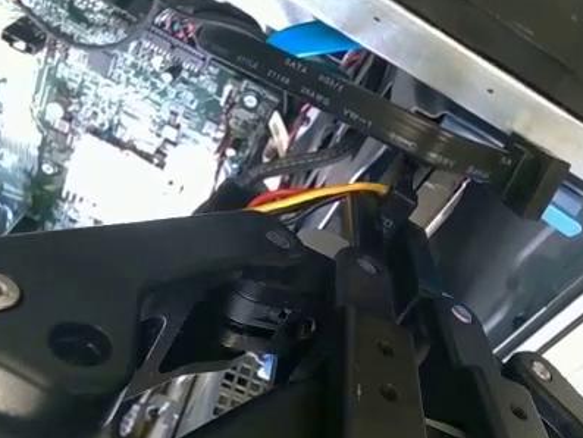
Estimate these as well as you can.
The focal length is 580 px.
Prompt: Say which is nearer to the lens: the spot at column 197, row 255 or the spot at column 574, row 260.
Response: That would be the spot at column 197, row 255.

Prompt: In terms of distance from the camera, does the spot at column 445, row 344 exceed the spot at column 102, row 138?
Response: No.

Prompt: Distance of the spot at column 329, row 268 relative to the spot at column 445, row 344? Roughly is fine.
Response: Just about 3 centimetres.

Prompt: Tell me the distance from the camera to the spot at column 329, row 268. Roughly is fine.
Response: 12 centimetres.

